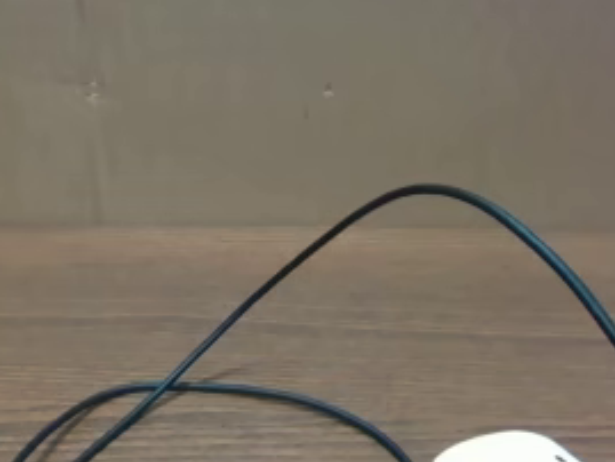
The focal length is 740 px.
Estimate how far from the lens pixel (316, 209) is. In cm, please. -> 63.4 cm
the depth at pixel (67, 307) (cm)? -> 50.3 cm
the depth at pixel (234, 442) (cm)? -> 38.1 cm
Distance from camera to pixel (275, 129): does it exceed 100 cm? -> No
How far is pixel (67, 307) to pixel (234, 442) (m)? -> 0.187 m
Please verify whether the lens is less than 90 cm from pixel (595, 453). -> Yes
